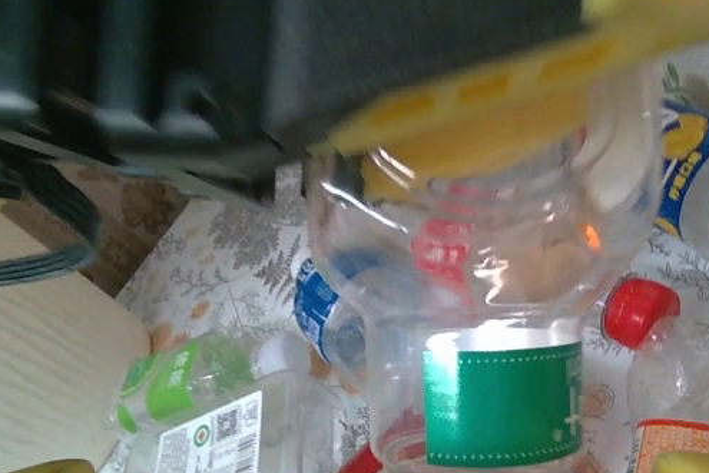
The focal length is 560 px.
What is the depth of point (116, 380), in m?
0.463
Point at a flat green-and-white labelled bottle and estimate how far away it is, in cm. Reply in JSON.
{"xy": [192, 455], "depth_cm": 31.8}
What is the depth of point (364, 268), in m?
0.099
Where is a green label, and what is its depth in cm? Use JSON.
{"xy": [500, 399], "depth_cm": 9.4}
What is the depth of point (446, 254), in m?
0.095
